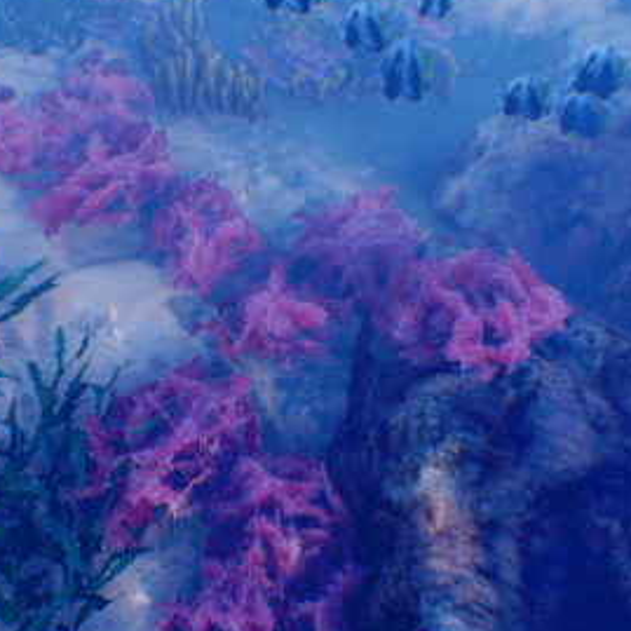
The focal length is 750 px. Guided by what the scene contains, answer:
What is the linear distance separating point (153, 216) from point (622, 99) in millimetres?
5861

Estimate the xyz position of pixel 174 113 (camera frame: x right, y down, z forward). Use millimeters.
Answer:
(-1930, -2669, 9880)

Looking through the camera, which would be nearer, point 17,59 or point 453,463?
point 453,463

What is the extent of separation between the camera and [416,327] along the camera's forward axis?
20.2 feet

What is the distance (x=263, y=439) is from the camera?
21.2 feet

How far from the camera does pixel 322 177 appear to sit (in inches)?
365

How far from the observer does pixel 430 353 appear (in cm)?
608

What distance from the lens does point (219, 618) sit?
5.15 meters

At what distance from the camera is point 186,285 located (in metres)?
7.23

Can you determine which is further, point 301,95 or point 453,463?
point 301,95

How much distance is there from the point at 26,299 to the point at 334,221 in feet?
10.6

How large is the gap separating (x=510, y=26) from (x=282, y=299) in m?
8.56

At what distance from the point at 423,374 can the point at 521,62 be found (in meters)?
8.43

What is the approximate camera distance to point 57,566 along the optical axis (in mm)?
5264

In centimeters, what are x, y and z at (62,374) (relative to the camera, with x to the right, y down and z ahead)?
(-227, 52, 635)

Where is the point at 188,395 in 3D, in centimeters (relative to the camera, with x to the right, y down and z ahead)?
(-109, 67, 616)

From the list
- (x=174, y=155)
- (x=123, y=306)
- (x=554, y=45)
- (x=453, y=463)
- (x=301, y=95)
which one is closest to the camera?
(x=453, y=463)

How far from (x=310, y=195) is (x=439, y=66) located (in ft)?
12.5

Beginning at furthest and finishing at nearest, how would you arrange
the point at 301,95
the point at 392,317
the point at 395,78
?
the point at 301,95 > the point at 395,78 > the point at 392,317

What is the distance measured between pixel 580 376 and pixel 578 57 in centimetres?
761

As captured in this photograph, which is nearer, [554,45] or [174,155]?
[174,155]

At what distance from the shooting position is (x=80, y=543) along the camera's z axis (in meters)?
5.20

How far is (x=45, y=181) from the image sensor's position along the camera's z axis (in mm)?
7956
